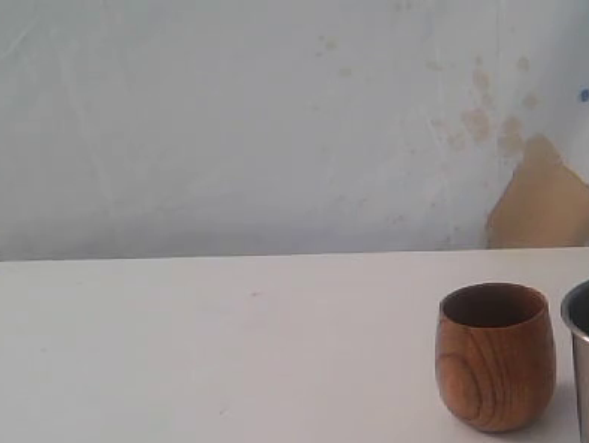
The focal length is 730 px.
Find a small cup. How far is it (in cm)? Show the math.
Location: (495, 359)
Endpoints: (495, 283), (495, 431)
Size in pixels = 431 - 283 = 148 px
Physical size ~ 8.8 cm
Depth = focal length * physical size / size in pixels = 730 * 8.8 / 148 = 43.4 cm
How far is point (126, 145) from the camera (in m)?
0.749
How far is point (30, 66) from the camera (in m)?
0.719
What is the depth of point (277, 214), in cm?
76.9
